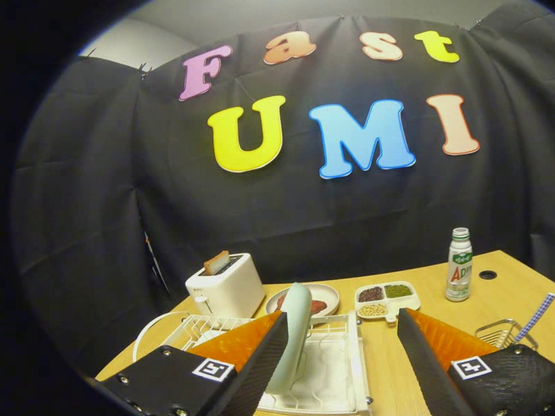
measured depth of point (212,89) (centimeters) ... 83
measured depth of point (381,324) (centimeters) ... 39
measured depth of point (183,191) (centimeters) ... 87
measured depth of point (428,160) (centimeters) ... 69
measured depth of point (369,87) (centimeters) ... 72
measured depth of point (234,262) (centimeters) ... 57
